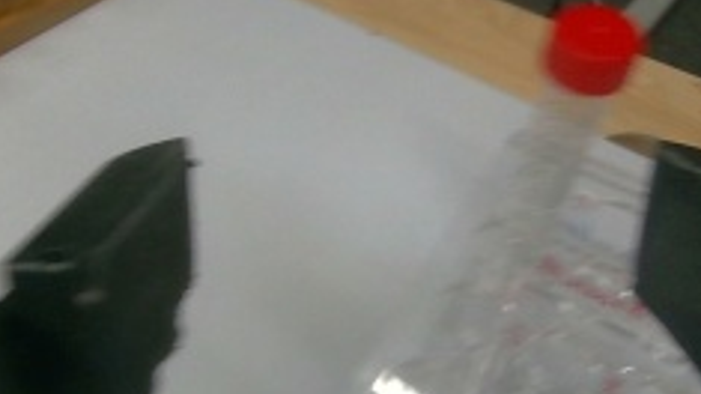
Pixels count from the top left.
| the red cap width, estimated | 2.0 cm |
